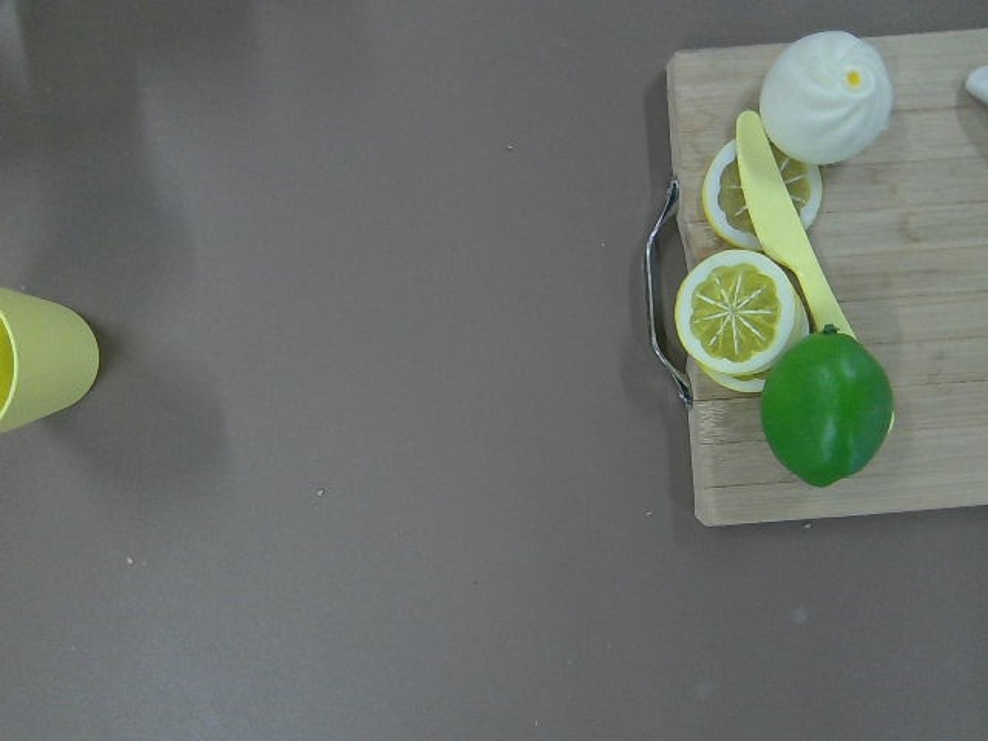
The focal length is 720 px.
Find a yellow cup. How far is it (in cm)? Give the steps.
Position in the image: (50, 354)
Edges: (49, 301), (49, 414)
Size in pixels = 414 - 301 = 113 px
Physical size ~ 5.4 cm
Depth = focal length * physical size / size in pixels = 720 * 5.4 / 113 = 34.4 cm
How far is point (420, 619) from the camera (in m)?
0.384
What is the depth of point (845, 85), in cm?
31.5
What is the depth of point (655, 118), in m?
0.371
